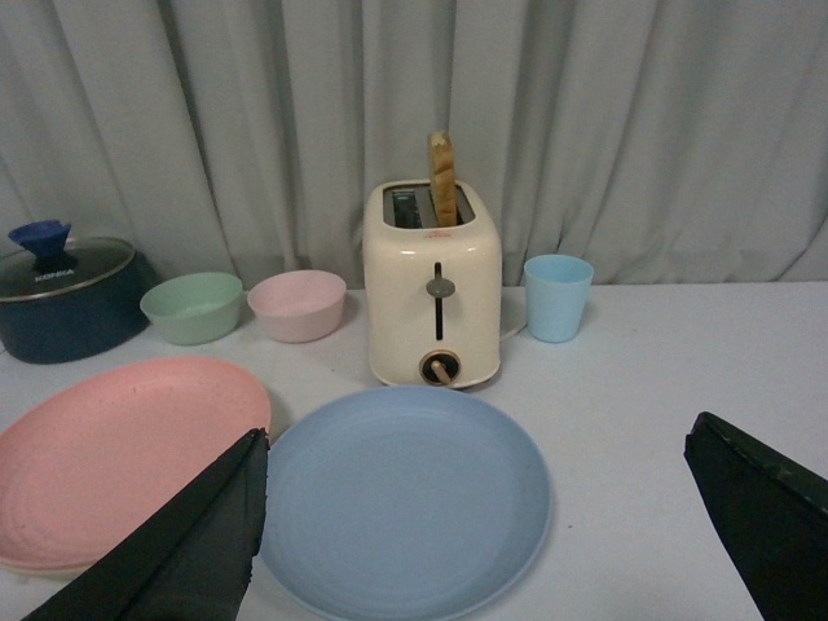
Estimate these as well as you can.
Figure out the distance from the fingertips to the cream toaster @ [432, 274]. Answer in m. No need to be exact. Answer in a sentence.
The Euclidean distance from the gripper fingertips to the cream toaster @ [432, 274] is 0.35 meters.
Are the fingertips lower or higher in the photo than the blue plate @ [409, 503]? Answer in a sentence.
In the photo, the fingertips appear higher than the blue plate @ [409, 503].
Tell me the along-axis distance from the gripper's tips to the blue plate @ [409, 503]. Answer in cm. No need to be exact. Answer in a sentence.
The remaining forward travel before the fingers are even with the blue plate @ [409, 503] is 20 centimeters.
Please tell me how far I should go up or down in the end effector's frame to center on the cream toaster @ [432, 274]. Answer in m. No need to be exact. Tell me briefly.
It's 0.12 meters down.
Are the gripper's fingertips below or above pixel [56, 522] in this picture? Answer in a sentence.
The gripper's fingertips appear above pixel [56, 522] in the picture.
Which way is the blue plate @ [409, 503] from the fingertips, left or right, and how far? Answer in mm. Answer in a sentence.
The side offset from the fingertips to the blue plate @ [409, 503] works out to 13 millimeters left.
